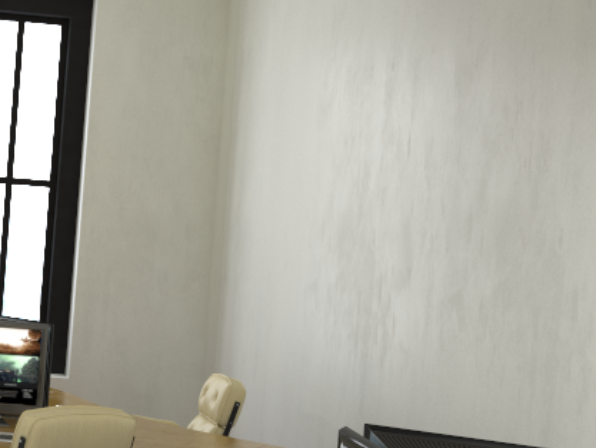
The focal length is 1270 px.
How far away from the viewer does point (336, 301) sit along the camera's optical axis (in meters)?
8.47

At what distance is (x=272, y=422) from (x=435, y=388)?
2523 millimetres

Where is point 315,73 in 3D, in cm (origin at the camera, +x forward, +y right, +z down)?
(916, 10, -104)

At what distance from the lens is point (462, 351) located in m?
6.87

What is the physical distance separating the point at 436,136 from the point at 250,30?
3656mm

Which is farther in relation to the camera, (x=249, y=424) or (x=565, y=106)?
(x=249, y=424)

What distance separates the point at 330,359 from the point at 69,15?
14.0 ft

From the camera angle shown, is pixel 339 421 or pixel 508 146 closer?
pixel 508 146

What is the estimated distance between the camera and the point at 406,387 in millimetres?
7433

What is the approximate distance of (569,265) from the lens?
19.8 feet

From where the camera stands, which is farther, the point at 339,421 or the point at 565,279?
the point at 339,421

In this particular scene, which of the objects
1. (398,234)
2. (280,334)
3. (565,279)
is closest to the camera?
(565,279)

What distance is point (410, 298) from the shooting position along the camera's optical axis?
747cm

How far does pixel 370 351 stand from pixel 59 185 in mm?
4025

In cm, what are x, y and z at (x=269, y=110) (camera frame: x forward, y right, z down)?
(1003, -22, -86)

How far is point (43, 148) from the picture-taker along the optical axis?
61.7 ft

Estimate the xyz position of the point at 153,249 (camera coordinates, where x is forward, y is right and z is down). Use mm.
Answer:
(11025, -1211, 225)

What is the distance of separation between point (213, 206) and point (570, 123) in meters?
5.43

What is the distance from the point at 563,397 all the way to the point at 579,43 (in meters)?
1.54

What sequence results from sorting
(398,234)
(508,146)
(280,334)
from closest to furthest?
(508,146) < (398,234) < (280,334)

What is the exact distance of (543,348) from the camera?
6.18m

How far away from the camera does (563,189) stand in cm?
613

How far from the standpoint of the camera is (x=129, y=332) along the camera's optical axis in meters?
10.9
